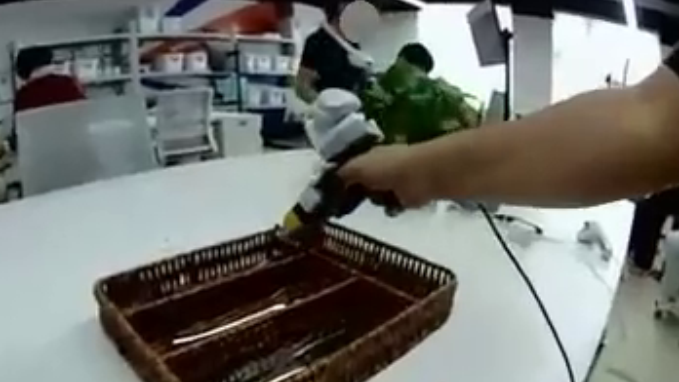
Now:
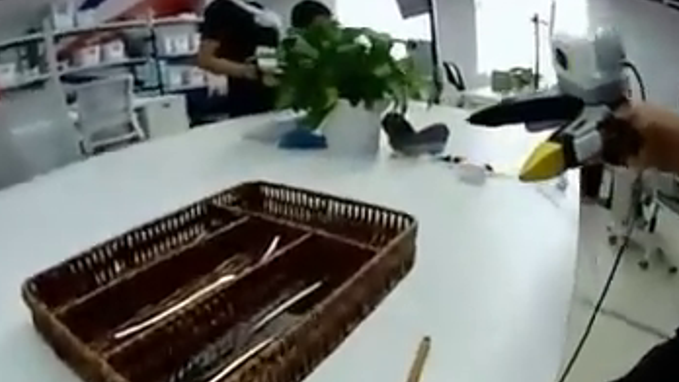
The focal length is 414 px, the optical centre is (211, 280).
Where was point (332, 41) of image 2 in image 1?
[406, 89]
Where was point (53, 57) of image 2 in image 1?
[136, 59]
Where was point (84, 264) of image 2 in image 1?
[153, 273]
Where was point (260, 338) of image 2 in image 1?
[298, 363]
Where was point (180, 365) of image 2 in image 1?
[224, 376]
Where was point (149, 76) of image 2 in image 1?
[229, 91]
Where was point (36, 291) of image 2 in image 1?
[106, 291]
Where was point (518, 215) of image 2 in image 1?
[556, 281]
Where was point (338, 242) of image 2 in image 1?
[381, 289]
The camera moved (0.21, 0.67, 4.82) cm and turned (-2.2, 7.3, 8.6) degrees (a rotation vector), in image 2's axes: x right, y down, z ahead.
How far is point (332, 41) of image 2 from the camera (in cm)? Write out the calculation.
In image 1: (406, 89)
Lens distortion: too large to triangulate
Estimated depth ≈ 73.8 cm
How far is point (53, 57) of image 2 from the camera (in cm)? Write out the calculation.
In image 1: (136, 59)
Lens distortion: too large to triangulate
Estimated depth ≈ 366.4 cm
